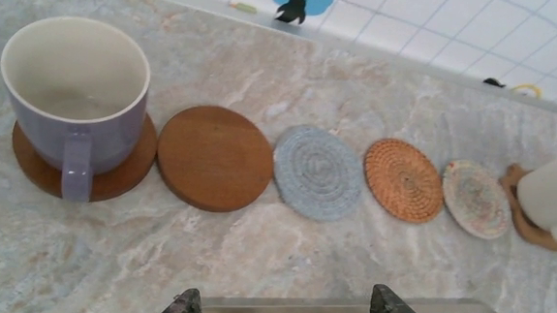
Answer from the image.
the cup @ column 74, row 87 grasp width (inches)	3.7
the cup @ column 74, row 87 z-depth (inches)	12.0
